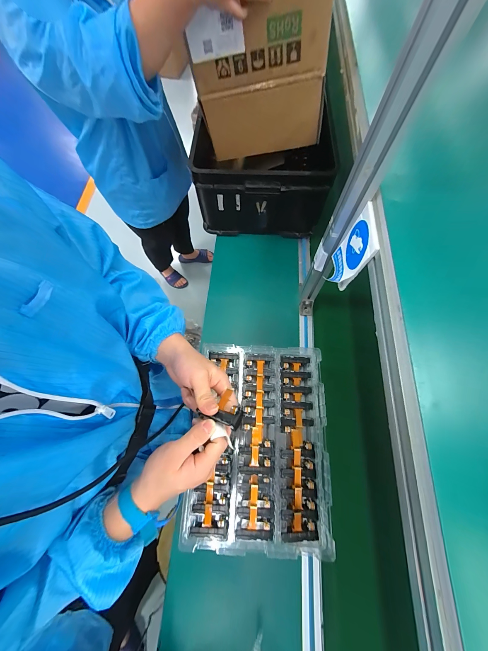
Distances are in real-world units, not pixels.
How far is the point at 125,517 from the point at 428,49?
61.7 centimetres

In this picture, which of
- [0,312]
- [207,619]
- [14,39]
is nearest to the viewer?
[0,312]

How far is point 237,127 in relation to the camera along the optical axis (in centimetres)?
64.0

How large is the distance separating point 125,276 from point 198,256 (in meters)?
1.507

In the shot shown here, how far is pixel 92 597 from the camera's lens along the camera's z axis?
10.50 inches

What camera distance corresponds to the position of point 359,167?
0.377 meters

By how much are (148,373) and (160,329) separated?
10.0cm

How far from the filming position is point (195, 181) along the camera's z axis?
0.708 meters

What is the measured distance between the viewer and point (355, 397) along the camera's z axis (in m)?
0.771

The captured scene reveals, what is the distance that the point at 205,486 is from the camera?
46.3 cm

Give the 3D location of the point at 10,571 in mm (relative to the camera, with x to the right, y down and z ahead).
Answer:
(-213, 225, 219)

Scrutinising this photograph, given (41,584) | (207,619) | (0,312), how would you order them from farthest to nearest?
1. (207,619)
2. (41,584)
3. (0,312)

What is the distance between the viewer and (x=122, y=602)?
735mm

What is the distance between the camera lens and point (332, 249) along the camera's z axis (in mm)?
528

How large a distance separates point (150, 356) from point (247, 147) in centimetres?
64.9

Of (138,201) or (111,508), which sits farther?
(138,201)

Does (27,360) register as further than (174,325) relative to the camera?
No

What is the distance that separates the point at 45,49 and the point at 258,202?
54.7 centimetres

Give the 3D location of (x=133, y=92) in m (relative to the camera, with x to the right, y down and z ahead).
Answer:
(-0.226, -0.475, 0.487)

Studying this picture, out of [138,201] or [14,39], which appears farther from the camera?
[138,201]

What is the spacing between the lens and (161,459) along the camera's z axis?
31.5 centimetres

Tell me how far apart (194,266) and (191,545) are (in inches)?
65.41

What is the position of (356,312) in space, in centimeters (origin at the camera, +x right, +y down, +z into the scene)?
(36.8, -4.2, 77.8)
